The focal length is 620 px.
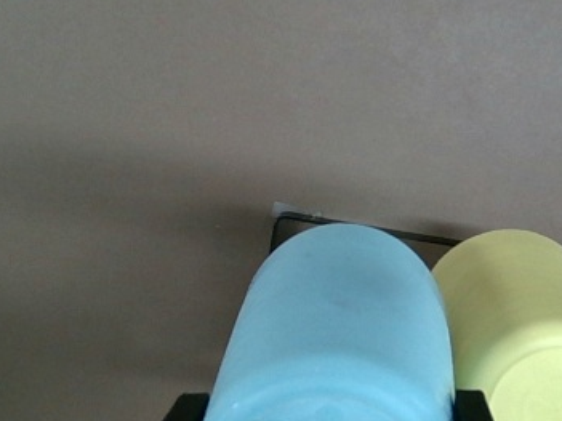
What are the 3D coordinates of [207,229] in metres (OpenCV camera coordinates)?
(-0.040, 0.010, 0.356)

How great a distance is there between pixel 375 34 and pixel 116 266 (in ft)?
0.632

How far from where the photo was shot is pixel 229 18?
335 millimetres

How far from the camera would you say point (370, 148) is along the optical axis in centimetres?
34.0

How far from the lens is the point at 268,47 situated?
33.5cm

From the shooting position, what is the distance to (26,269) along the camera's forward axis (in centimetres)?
36.9

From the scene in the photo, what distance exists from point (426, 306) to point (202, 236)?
0.206 metres

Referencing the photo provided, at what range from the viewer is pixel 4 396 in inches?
15.05

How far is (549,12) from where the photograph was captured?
0.318m

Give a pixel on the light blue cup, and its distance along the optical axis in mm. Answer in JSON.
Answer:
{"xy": [330, 402], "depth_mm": 124}

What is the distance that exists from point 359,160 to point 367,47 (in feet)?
0.204

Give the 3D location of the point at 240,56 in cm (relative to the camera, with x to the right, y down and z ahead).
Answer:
(-2.1, -8.3, 33.8)

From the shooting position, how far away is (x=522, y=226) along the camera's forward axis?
34.0cm

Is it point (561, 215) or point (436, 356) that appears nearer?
point (436, 356)

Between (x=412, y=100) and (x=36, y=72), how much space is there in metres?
0.203

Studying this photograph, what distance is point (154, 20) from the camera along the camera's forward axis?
339mm

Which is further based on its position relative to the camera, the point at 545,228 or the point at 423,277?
the point at 545,228
